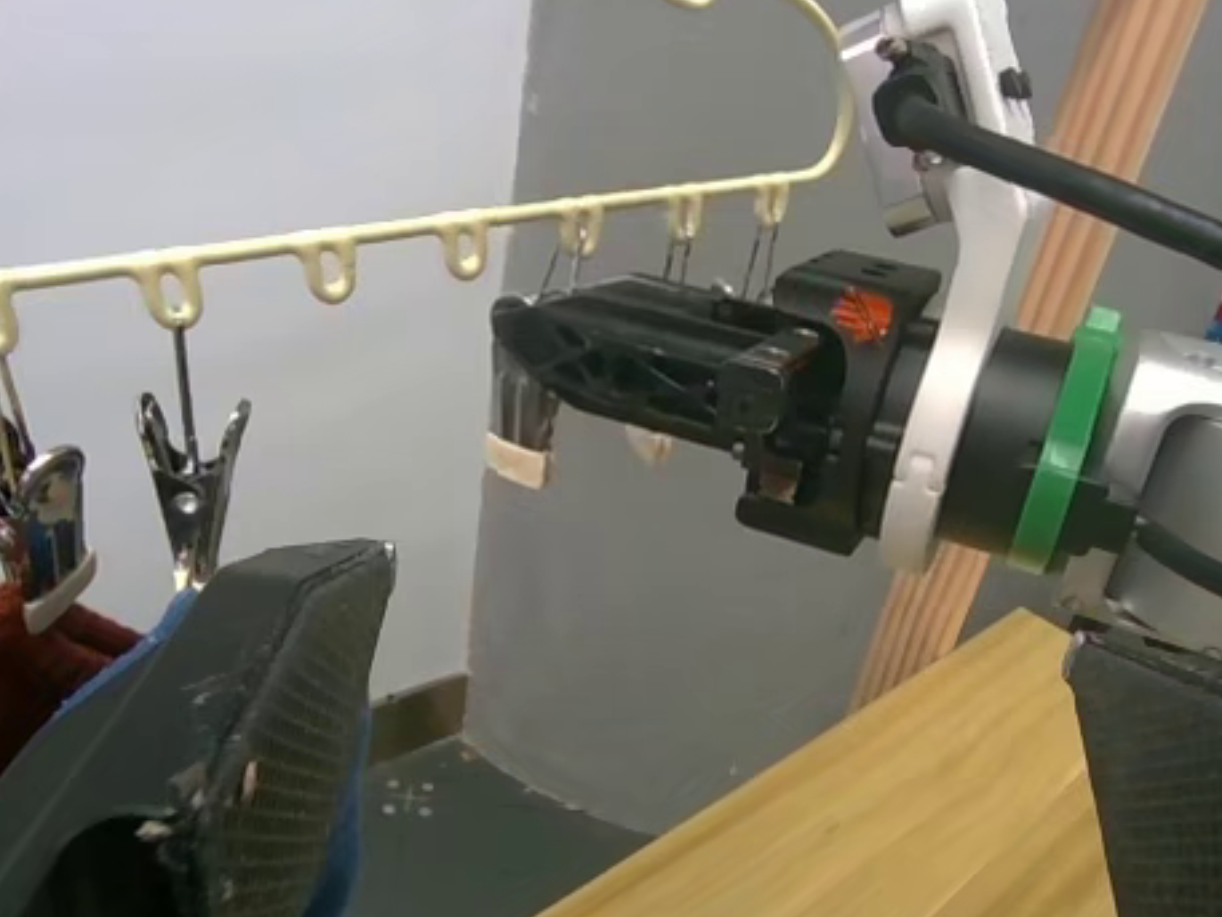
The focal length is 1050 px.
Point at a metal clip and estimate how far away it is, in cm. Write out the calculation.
Position in the image: (191, 536)
Endpoints: (145, 452), (231, 470)
Apparent size = √((231 - 145)² + (470 - 452)²) = 88 px
Actual size ≈ 2.1 cm
Depth = focal length × actual size / apparent size = 1050 × 2.1 / 88 = 25.1 cm
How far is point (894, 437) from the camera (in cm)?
20.8
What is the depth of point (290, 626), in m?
0.08
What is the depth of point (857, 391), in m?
0.21
